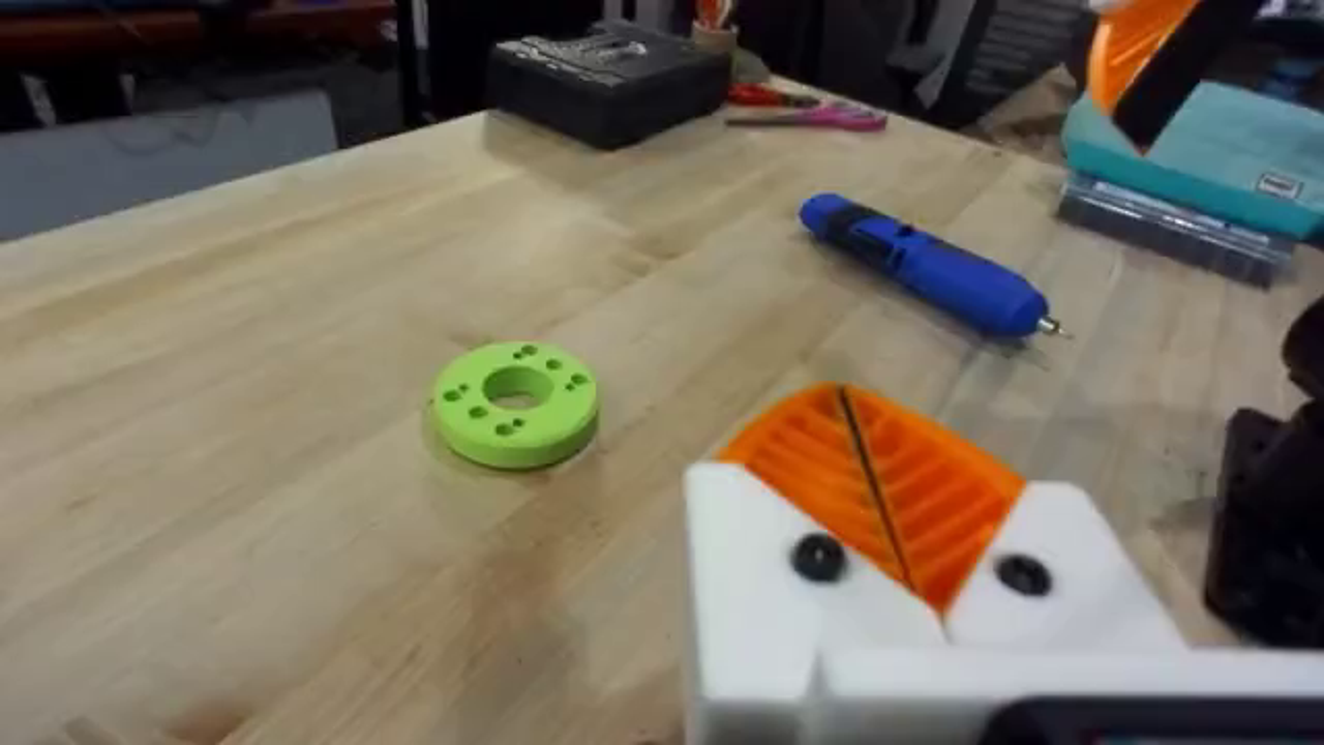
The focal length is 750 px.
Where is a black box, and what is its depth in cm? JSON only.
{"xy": [605, 85], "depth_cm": 70.0}
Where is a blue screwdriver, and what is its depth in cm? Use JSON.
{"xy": [921, 263], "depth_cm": 55.0}
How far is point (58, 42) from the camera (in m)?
1.137
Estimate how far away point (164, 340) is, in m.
0.433
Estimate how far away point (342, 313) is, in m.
0.473
